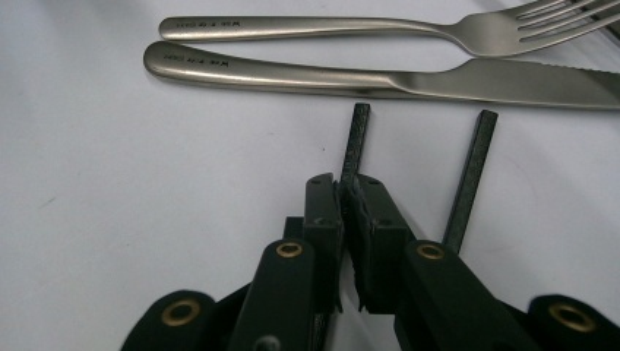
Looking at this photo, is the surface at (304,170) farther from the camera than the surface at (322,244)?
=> yes
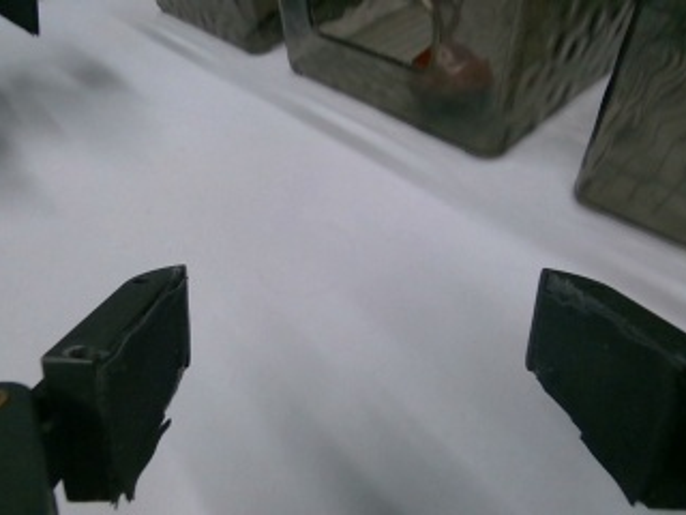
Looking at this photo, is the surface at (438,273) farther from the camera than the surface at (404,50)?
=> no
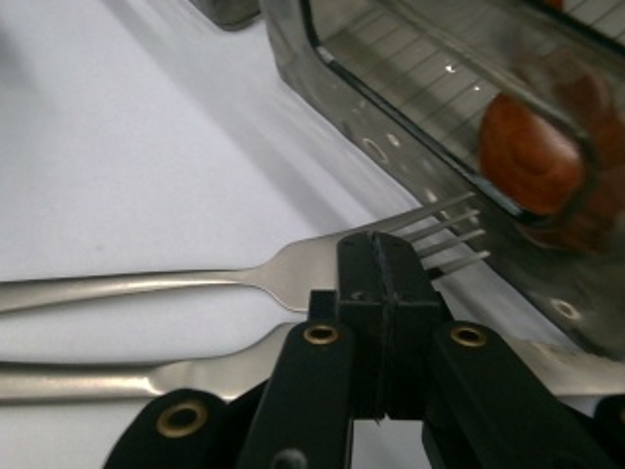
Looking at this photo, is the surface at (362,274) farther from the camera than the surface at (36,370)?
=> no
